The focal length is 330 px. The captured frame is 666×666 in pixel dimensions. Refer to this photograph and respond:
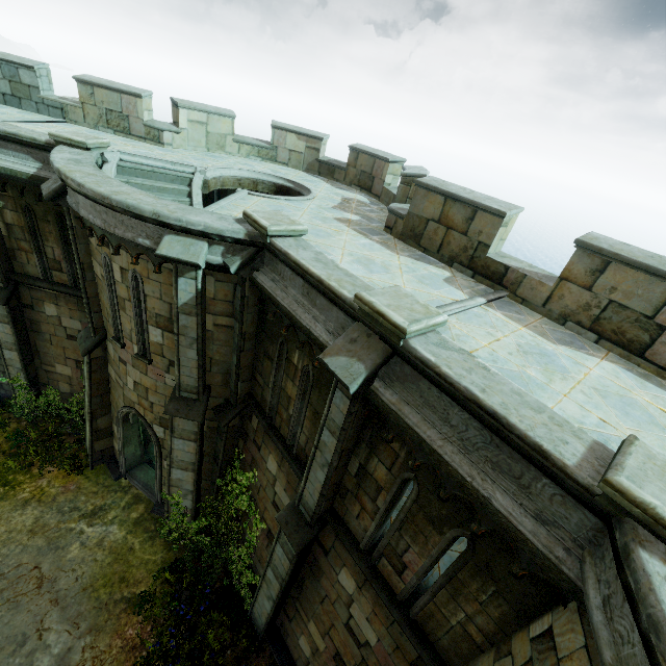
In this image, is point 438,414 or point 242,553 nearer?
point 438,414

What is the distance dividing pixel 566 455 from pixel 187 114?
14.7 m

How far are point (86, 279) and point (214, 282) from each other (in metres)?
4.31

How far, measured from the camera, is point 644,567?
239cm

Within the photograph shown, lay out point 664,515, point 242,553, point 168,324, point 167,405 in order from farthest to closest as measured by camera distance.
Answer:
point 242,553, point 167,405, point 168,324, point 664,515

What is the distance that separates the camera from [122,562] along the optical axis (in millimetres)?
10180

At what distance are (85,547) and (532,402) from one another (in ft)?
43.5

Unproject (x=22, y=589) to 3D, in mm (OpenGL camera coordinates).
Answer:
(-8541, -7053, -9156)

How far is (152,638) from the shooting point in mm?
8898

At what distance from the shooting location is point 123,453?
11.5 meters

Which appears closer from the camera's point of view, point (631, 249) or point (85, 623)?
point (631, 249)

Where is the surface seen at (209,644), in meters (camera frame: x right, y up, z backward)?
(-3.34, -8.44, -9.02)

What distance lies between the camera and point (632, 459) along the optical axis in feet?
9.59

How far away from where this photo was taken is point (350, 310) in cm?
498

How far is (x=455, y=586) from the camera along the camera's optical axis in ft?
15.5

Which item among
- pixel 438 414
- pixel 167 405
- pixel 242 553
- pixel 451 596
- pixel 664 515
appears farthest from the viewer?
pixel 242 553

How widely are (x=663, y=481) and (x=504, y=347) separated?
2.45m

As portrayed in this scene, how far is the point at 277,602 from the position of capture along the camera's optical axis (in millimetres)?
8141

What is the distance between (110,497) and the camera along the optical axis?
11672mm

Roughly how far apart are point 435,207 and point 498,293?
252cm

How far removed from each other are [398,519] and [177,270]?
619 cm

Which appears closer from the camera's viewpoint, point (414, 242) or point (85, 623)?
point (414, 242)

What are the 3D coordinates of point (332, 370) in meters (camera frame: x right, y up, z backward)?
(-0.01, -0.52, -4.57)
